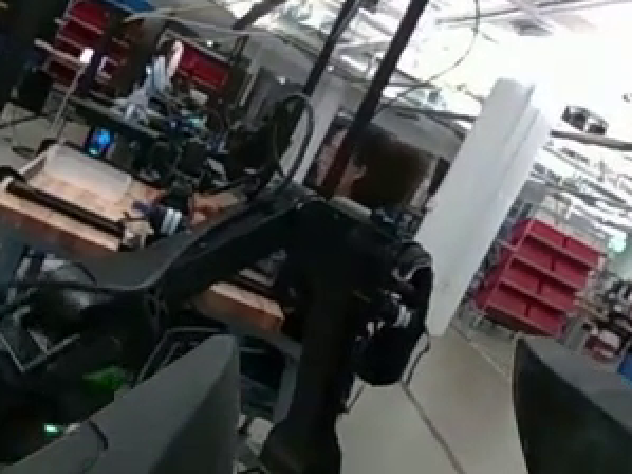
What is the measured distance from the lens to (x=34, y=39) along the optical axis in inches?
198.49

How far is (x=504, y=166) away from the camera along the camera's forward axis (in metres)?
5.251

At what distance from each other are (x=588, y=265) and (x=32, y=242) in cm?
468.3

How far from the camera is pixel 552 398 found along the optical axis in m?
0.090

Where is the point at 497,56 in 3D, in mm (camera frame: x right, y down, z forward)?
(1405, -1395, 5305)

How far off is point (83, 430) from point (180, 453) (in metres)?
0.010

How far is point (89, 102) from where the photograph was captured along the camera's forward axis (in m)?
2.912

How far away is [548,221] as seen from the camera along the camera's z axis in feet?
18.001

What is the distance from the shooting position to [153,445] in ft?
0.223

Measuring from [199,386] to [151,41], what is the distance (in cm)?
324.9

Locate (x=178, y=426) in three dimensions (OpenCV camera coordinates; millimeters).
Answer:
(-15, 20, 73)

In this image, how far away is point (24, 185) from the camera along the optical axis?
1691 millimetres

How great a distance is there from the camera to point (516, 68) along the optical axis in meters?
5.286

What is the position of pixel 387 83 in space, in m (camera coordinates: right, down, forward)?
(0.188, -0.400, 1.800)

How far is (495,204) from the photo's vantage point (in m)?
5.322
